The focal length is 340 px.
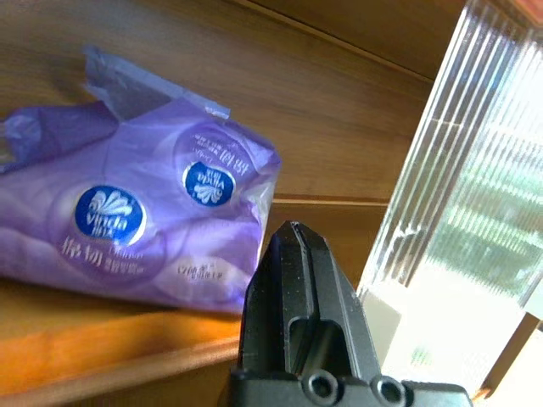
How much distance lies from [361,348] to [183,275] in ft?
0.223

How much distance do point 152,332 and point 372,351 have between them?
7.7 cm

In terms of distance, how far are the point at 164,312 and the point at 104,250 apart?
0.029m

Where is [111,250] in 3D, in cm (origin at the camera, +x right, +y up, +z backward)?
(-5.3, -1.5, -11.0)

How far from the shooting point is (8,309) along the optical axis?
0.339 feet

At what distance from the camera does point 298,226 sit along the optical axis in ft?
0.336

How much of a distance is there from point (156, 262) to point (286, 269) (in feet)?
0.170

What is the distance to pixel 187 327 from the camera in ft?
0.376

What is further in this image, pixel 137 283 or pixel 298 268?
pixel 137 283

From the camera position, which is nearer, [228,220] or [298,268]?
[298,268]

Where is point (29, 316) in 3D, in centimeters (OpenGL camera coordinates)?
(-7.6, -3.5, -10.3)

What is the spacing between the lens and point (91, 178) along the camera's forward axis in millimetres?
109

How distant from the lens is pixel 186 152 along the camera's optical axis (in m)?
0.118

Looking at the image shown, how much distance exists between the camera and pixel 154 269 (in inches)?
4.26

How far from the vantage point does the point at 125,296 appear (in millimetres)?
108

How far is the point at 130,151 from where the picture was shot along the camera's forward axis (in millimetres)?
108

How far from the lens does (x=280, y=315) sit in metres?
0.068

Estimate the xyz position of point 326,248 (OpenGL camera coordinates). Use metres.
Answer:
(0.014, -0.011, -0.087)

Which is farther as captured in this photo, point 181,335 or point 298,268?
point 181,335

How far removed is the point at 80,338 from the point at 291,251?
0.249 feet
